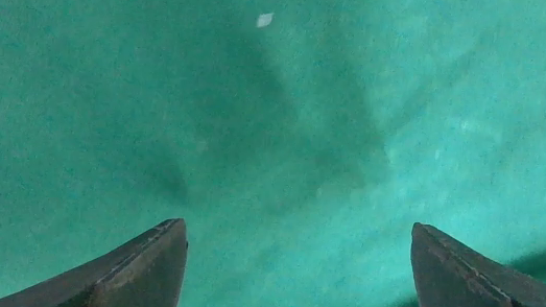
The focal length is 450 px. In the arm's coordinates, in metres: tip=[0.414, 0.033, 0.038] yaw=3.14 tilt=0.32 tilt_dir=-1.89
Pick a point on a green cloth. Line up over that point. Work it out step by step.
Green cloth: at (484, 86)
Where the gripper would land: (292, 197)
Error right in the image ~ 0.064 m
Error up in the image ~ 0.040 m
Image right, in the arm's axes = (cos(yaw), sin(yaw)) = (cos(3.14), sin(3.14)) = (-1.000, 0.002)
Image up, in the arm's axes = (-sin(yaw), cos(yaw)) = (-0.002, -1.000)
Move = error right * image right + error up * image up = 0.064 * (-1.000, 0.002) + 0.040 * (-0.002, -1.000) = (-0.064, -0.040) m
New position = tip + move = (0.414, 0.033) + (-0.064, -0.040) = (0.350, -0.007) m
Length of the move = sqrt((-0.064)**2 + (-0.040)**2) = 0.075 m
Lined up before moving (within 0.02 m)? 0.075 >= 0.02, so no
